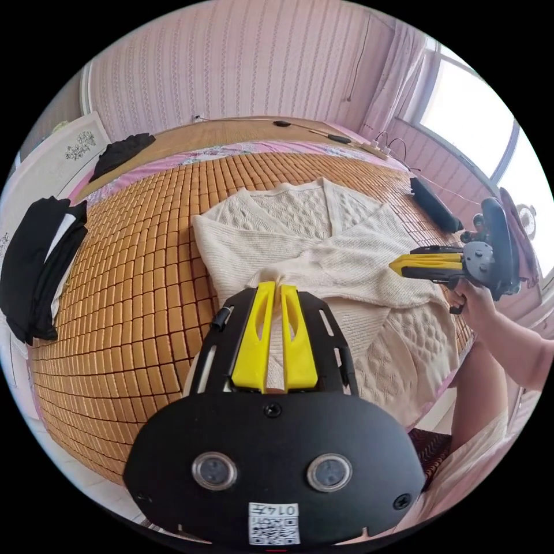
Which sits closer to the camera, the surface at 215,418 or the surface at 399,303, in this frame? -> surface at 215,418
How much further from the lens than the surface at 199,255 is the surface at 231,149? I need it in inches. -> 8.1
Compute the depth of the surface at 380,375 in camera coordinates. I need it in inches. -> 7.3
